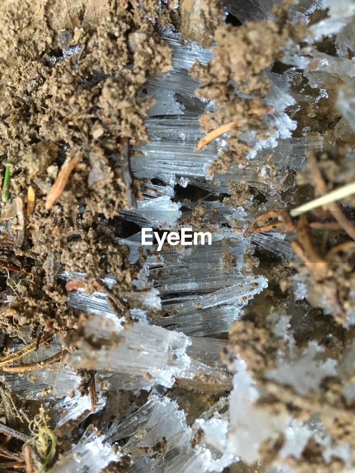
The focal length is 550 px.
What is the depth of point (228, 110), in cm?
14.9
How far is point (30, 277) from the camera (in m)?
0.164
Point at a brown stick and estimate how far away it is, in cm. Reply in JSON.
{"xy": [128, 174], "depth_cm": 15.6}
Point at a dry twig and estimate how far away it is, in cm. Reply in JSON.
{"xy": [61, 180], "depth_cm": 15.2}
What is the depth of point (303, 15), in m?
0.165
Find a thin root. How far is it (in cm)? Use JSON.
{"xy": [267, 216], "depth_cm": 15.9}
